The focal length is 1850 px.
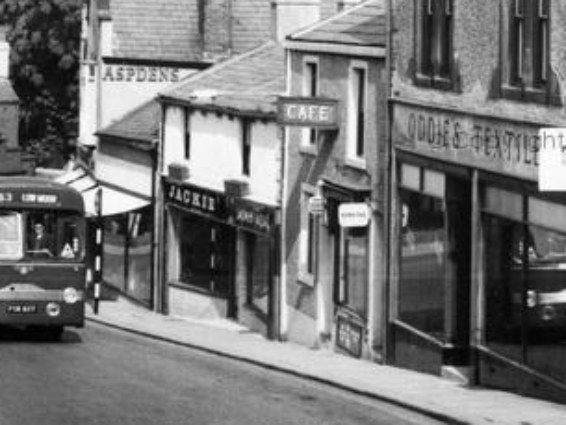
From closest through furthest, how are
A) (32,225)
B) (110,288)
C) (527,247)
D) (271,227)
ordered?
(527,247) < (32,225) < (271,227) < (110,288)

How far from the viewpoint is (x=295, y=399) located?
2772 cm

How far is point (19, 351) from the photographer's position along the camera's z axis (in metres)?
34.1

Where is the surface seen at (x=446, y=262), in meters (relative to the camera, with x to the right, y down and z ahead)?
(2.87, 0.88, 32.80)

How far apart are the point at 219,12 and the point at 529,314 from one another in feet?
109

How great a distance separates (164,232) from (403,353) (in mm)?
17557

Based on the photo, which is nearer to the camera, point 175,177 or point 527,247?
point 527,247

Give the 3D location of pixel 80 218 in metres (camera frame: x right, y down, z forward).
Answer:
(-3.94, 0.11, 36.02)

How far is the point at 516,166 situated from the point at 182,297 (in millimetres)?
21553

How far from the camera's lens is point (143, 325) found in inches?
1757

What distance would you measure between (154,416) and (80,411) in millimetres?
1143

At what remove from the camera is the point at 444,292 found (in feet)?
108

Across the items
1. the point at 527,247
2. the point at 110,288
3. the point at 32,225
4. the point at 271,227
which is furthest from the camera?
the point at 110,288

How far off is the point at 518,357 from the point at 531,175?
9.93 ft

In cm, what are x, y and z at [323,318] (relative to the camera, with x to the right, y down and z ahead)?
(87, 225, 3962)

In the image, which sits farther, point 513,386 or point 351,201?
point 351,201

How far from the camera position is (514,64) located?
1195 inches

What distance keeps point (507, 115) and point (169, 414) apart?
27.8ft

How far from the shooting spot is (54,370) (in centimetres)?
3062

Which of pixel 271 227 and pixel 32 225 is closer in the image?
pixel 32 225

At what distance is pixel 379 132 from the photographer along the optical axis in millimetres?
36358

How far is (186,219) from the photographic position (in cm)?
5023

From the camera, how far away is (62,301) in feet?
119
